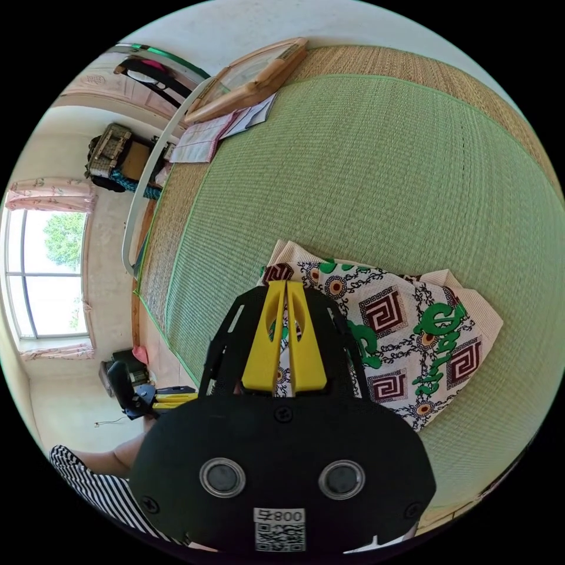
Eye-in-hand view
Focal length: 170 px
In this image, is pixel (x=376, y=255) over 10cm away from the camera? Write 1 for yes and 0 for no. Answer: 1
